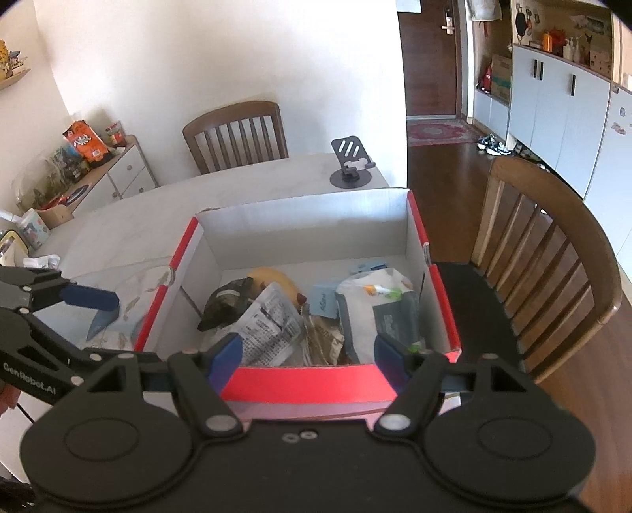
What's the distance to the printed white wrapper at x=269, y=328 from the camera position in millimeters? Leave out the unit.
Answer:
280
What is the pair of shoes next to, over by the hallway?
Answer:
The white cabinets
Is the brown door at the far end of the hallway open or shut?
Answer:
The brown door is shut.
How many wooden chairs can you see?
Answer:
Two
